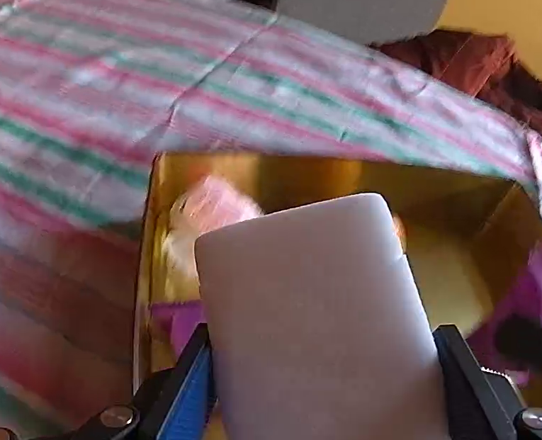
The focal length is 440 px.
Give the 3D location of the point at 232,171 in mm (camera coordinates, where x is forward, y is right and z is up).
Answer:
(277, -25, 31)

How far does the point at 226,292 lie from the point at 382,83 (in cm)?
41.0

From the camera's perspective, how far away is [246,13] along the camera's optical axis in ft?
1.720

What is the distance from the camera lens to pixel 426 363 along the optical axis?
0.330ft

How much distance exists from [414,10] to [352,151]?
0.711 metres

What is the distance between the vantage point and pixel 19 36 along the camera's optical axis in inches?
16.24

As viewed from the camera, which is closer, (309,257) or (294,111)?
(309,257)

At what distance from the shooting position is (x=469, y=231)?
0.329m

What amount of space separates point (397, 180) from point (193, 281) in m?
0.158

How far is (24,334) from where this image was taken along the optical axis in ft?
0.700

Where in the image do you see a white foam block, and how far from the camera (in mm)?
(327, 365), 104 mm

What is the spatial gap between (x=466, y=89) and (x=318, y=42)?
236 millimetres

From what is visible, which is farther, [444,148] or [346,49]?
[346,49]

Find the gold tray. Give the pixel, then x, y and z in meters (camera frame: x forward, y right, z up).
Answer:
(448, 203), at (0.321, 0.139, 0.013)

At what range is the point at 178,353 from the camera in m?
0.193

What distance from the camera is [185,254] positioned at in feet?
0.788

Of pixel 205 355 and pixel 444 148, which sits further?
pixel 444 148

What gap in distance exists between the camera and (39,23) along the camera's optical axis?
437 mm

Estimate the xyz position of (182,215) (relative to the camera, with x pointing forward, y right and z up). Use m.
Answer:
(0.256, -0.053, 0.002)
